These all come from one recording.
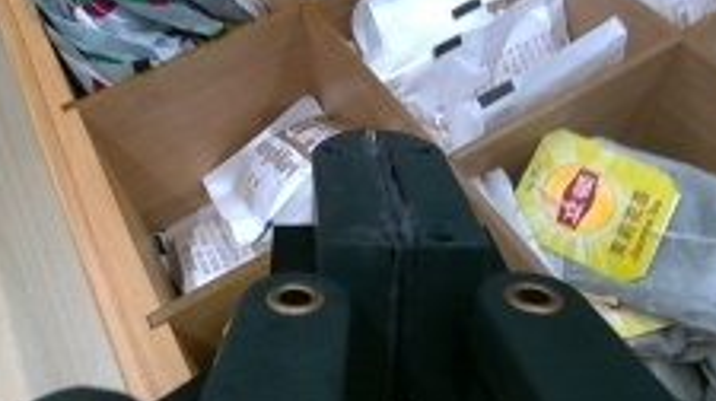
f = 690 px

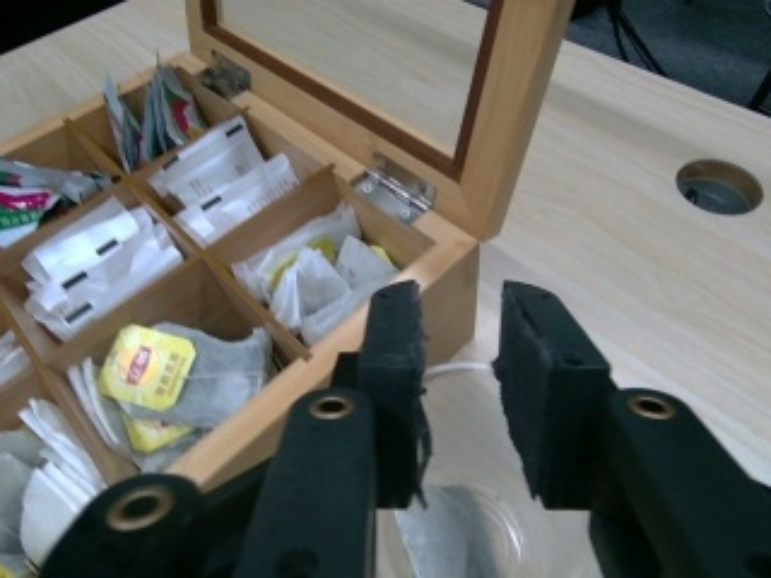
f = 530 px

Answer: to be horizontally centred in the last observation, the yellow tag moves right.
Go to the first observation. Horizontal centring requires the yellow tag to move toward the left.
